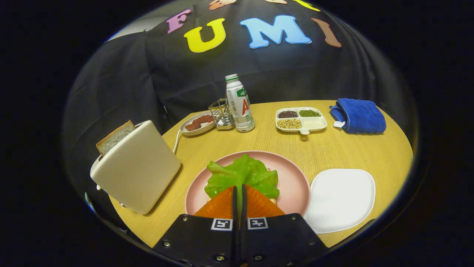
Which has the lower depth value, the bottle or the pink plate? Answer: The pink plate.
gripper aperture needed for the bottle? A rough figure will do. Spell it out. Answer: Six centimetres.
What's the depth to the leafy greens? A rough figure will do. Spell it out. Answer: Sixteen centimetres.
